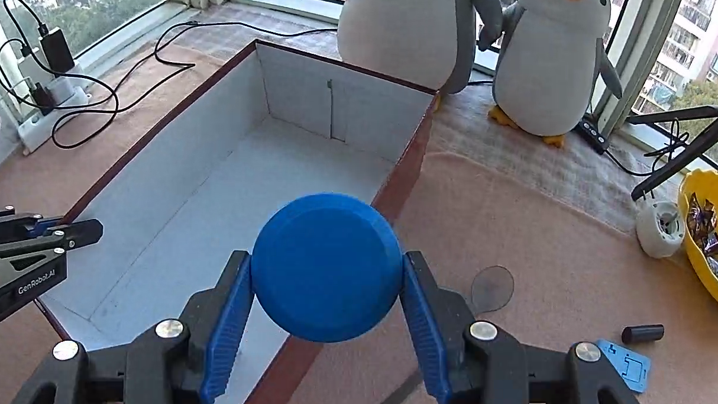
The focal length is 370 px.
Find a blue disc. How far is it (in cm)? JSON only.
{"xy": [328, 258], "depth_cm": 10.8}
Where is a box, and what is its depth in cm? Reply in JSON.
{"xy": [282, 125], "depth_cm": 41.2}
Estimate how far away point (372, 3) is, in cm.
38.7
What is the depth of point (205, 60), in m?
0.516
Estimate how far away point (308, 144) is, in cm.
39.1
